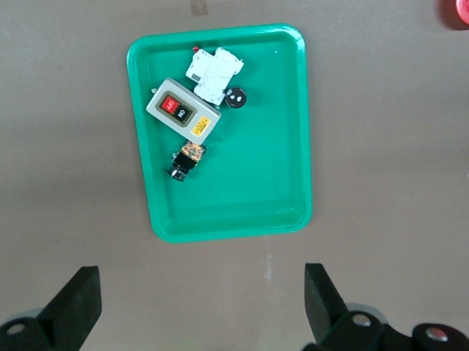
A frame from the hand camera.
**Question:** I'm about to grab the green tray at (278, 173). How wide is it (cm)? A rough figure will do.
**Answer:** 26 cm

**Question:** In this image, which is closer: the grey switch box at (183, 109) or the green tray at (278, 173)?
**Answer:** the grey switch box

